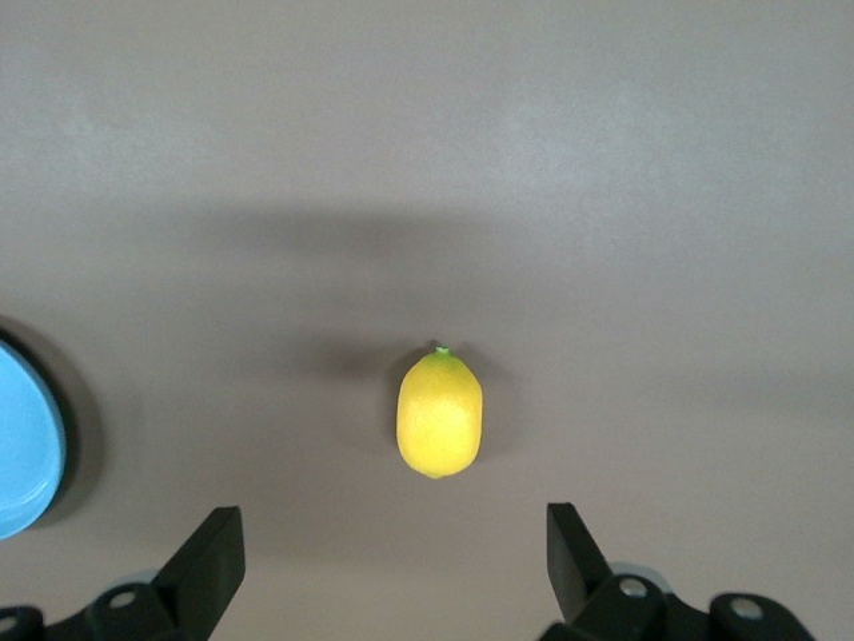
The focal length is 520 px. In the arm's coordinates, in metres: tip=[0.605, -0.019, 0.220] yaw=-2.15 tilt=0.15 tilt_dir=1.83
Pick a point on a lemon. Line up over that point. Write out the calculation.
Lemon: at (441, 401)
Where the gripper would land: (442, 335)
Error right in the picture ~ 0.003 m
Error up in the picture ~ -0.029 m
Picture right, in the arm's axes = (cos(yaw), sin(yaw)) = (cos(-2.15), sin(-2.15)) = (-0.547, -0.837)
Picture up, in the arm's axes = (-sin(yaw), cos(yaw)) = (0.837, -0.547)
Move = error right * picture right + error up * picture up = 0.003 * (-0.547, -0.837) + (-0.029) * (0.837, -0.547) = (-0.026, 0.013) m
Target = tip + move = (0.605, -0.019) + (-0.026, 0.013) = (0.579, -0.006) m
Distance to move = sqrt((-0.026)**2 + 0.013**2) = 0.029 m
Lined up before moving (within 0.02 m)? 0.029 >= 0.02, so no
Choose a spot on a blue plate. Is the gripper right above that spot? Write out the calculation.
Blue plate: at (31, 419)
Where the gripper would land: (442, 335)
Error right in the picture ~ -0.333 m
Error up in the picture ~ -0.072 m
Picture right, in the arm's axes = (cos(yaw), sin(yaw)) = (cos(-2.15), sin(-2.15)) = (-0.547, -0.837)
Picture up, in the arm's axes = (-sin(yaw), cos(yaw)) = (0.837, -0.547)
Move = error right * picture right + error up * picture up = -0.333 * (-0.547, -0.837) + (-0.072) * (0.837, -0.547) = (0.122, 0.318) m
Target = tip + move = (0.605, -0.019) + (0.122, 0.318) = (0.727, 0.299) m
Distance to move = sqrt(0.122**2 + 0.318**2) = 0.341 m
Lined up (within 0.02 m)? 0.341 >= 0.02, so no
